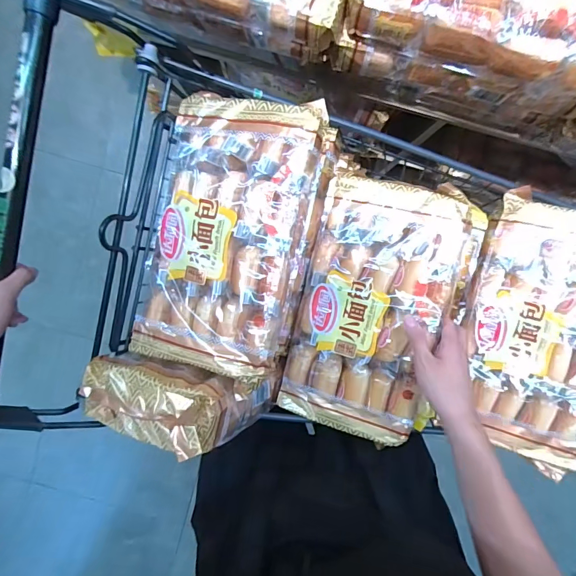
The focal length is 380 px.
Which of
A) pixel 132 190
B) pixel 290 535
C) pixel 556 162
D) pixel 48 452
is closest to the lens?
pixel 290 535

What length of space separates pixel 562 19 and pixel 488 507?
19.48 inches

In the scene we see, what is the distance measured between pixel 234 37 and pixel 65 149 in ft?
3.143

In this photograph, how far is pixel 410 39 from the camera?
42.9cm

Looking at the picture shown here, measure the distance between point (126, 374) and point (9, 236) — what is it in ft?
0.660

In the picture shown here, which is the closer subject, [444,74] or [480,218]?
[444,74]

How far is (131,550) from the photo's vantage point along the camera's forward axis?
1572 millimetres

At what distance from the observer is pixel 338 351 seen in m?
0.530

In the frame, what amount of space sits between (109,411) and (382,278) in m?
0.382

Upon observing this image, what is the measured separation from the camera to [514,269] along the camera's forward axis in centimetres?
54.0

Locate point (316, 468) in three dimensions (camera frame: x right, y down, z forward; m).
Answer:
(0.037, 0.235, 0.496)

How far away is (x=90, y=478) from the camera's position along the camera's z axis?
1.512m

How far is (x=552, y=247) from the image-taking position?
527 mm

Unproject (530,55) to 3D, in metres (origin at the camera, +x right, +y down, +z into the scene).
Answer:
(0.259, -0.248, 0.406)

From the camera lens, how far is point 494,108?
53.9cm

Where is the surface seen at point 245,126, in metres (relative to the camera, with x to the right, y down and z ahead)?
(-0.053, -0.199, 0.469)

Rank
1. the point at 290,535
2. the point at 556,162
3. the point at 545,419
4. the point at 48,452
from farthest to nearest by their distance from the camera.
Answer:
the point at 48,452 → the point at 556,162 → the point at 545,419 → the point at 290,535

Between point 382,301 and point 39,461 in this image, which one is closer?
point 382,301

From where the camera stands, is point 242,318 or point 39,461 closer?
point 242,318

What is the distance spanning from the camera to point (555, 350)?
52.2cm

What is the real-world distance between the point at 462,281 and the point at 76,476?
5.335 ft

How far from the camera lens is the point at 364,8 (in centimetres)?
40.9

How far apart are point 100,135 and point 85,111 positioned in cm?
10.6
